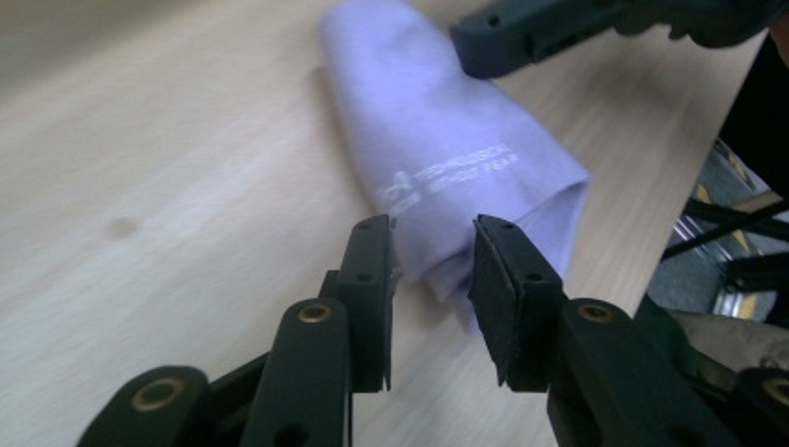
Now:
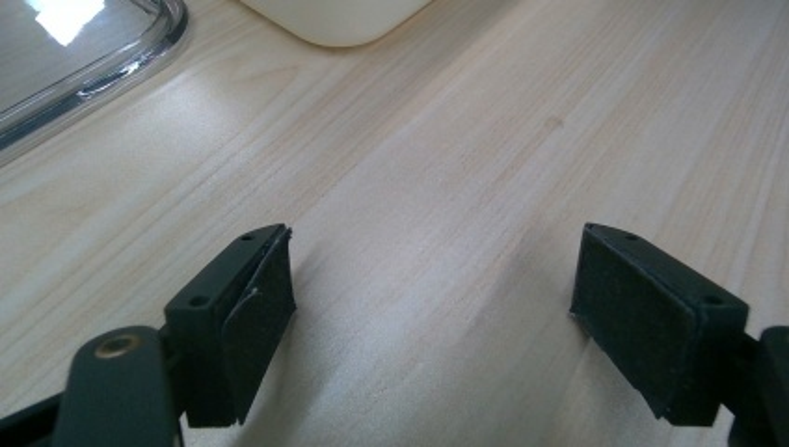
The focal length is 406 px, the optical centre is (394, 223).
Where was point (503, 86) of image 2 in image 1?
[78, 157]
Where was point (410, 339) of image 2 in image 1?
out of view
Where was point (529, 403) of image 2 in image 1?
out of view
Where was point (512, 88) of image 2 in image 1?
[91, 162]
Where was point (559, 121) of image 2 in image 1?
[137, 224]
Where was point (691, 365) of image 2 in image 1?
on the gripper
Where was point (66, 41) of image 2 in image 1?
out of view
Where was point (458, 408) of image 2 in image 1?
out of view
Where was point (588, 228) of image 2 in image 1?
on the gripper
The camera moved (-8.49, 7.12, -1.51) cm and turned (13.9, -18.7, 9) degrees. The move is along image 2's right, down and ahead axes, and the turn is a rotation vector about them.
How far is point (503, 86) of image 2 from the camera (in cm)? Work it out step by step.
Match in image 1: (78, 157)
Lens distortion: small
Corrected for the turn = (78, 157) rotated by (-13.9, 18.7, -9) degrees = (254, 292)
Shift in x = 254 - 503 = -249 px
Pixels from centre = 254 - 394 = -140 px
Depth = (focal length * move right - pixels from centre * move ahead) / shift = (406 * (-8.49) - (-140) * (-1.51)) / (-249) = (-3446.94 - 211.4) / (-249) = -3658.34 / (-249) = 14.7 cm
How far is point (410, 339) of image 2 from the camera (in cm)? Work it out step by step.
Match in image 1: out of view, so can't triangulate
Depth: about 10.1 cm
